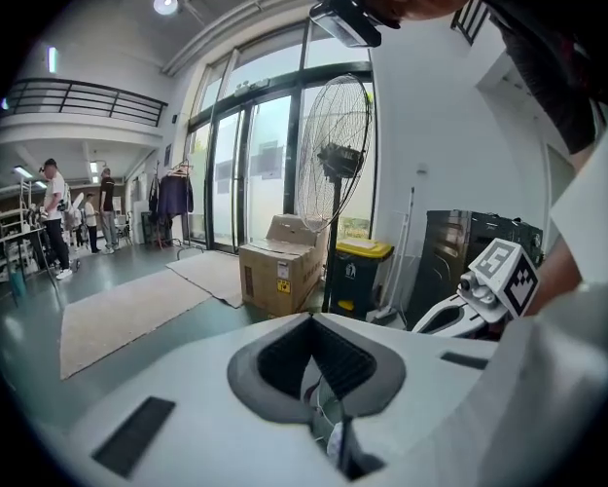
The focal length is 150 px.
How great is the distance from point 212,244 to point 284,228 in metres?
1.81

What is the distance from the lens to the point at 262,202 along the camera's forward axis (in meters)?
1.88

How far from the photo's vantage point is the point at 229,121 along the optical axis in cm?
182.8

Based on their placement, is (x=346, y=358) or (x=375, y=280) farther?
(x=375, y=280)

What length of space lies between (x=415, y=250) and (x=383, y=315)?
25.42 inches

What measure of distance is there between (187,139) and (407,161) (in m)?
3.85

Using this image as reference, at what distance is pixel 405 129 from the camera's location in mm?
905

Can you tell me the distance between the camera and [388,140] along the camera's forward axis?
983 mm

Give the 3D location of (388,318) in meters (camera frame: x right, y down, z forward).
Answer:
(0.604, 0.538, 0.899)

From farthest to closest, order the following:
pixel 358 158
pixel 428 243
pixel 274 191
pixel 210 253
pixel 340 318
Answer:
pixel 210 253 → pixel 274 191 → pixel 428 243 → pixel 358 158 → pixel 340 318

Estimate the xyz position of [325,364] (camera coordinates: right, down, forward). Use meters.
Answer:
(0.014, 0.082, 0.082)

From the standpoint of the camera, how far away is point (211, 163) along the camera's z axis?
205.9cm

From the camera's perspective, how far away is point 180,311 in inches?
34.57

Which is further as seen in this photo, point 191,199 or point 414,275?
point 191,199

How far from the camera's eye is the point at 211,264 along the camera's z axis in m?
1.77

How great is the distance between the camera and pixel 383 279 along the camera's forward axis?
110.2 centimetres

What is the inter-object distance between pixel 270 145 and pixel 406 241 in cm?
186.6

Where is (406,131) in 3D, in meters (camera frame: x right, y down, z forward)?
(0.871, -0.966, 0.907)

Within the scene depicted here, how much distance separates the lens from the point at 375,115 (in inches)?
45.24

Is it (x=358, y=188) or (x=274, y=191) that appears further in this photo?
(x=274, y=191)

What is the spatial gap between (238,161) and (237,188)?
403mm

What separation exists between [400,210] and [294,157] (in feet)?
4.21

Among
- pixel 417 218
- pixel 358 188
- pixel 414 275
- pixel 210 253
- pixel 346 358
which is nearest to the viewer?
pixel 346 358
